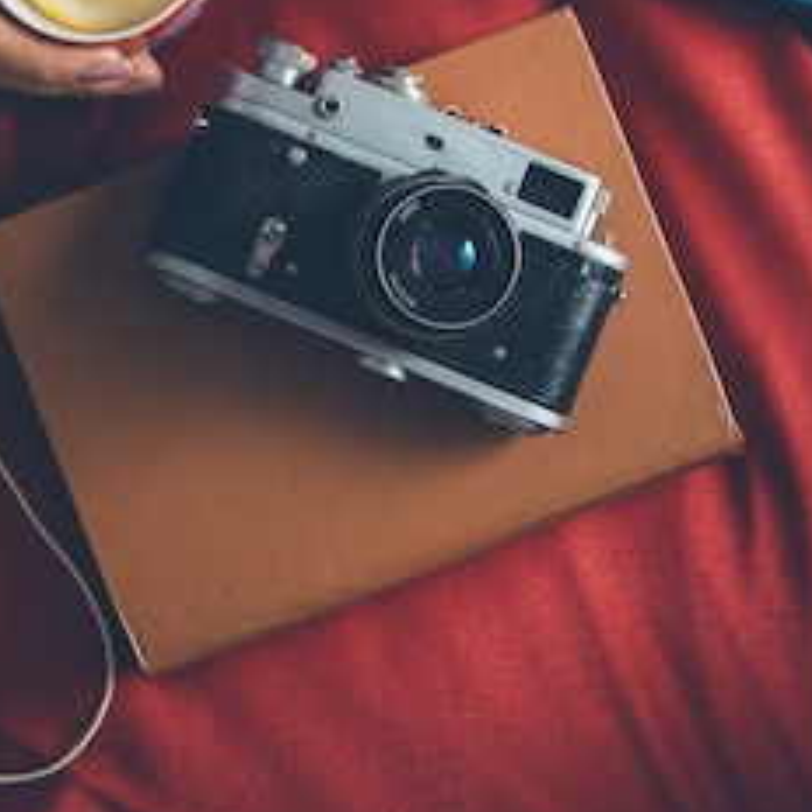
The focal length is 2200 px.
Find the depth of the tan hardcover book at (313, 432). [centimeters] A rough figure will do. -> ~71 cm
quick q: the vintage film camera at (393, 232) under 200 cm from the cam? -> Yes
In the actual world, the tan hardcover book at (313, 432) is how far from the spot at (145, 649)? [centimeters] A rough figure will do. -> ~9 cm
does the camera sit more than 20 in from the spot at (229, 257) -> Yes
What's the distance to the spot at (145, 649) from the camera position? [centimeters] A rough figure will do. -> ~70 cm
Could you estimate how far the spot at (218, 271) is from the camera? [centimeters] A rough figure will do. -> ~68 cm
